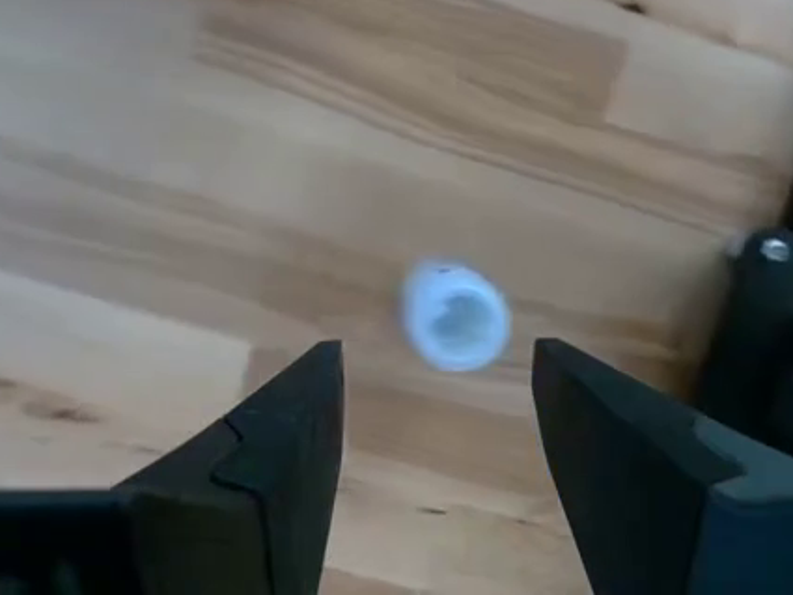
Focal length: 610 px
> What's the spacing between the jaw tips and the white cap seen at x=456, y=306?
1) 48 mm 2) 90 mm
2
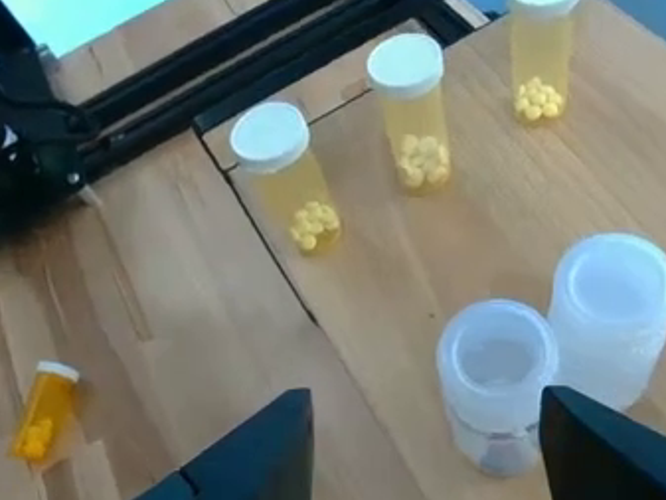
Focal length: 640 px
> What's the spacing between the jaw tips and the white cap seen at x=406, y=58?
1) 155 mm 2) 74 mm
1
